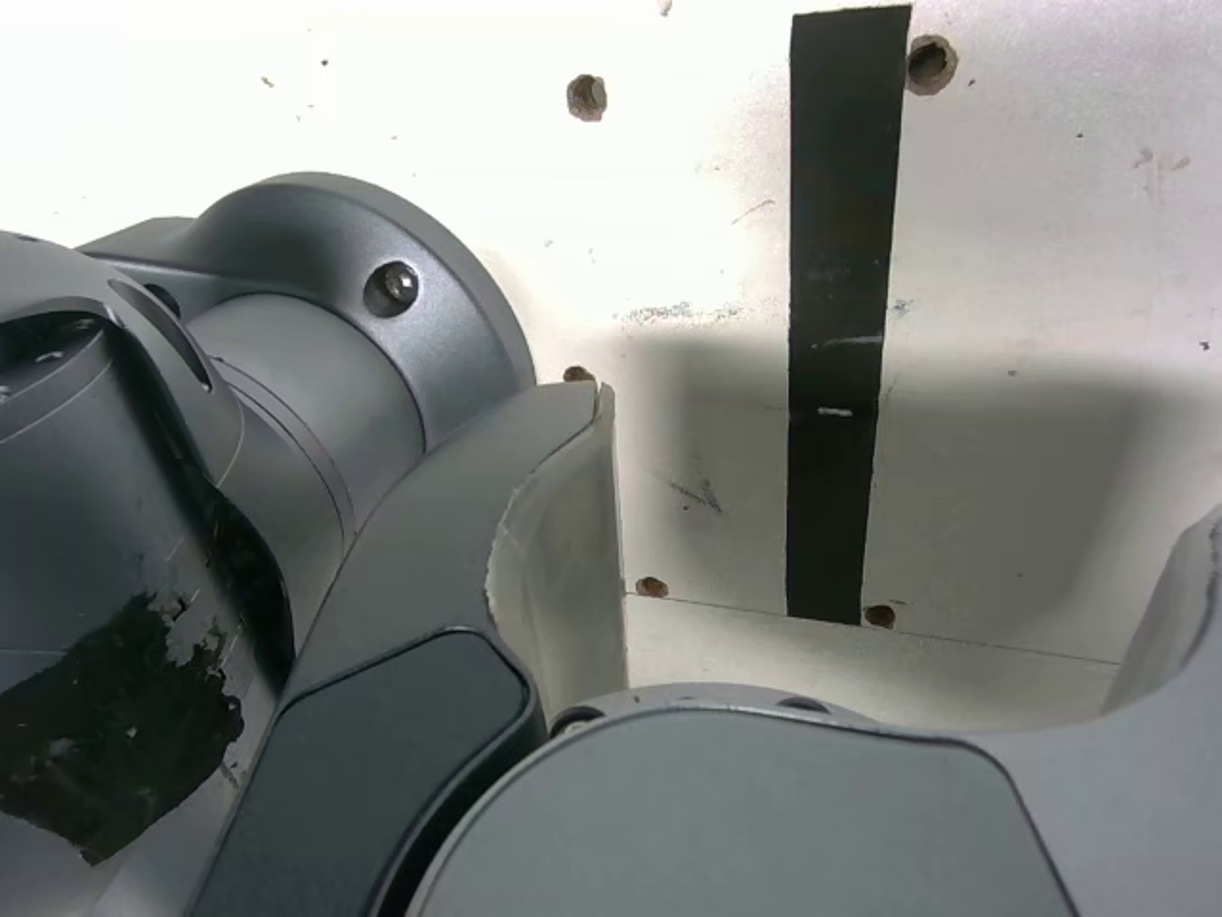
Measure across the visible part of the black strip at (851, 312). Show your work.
True size ≈ 2.0 cm
Edges: (790, 308), (885, 315)
Size in the image = √((885 − 790)² + (315 − 308)²) = 95 px
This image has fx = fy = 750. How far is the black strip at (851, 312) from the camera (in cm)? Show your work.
Distance = focal length × true size / size in the image = 750 × 2.0 / 95 = 15.8 cm
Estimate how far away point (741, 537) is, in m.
0.202
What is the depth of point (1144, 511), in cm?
16.3
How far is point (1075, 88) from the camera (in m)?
0.125
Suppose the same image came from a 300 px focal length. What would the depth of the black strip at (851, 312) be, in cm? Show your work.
Distance = focal length × true size / size in the image = 300 × 2.0 / 95 = 6.3 cm
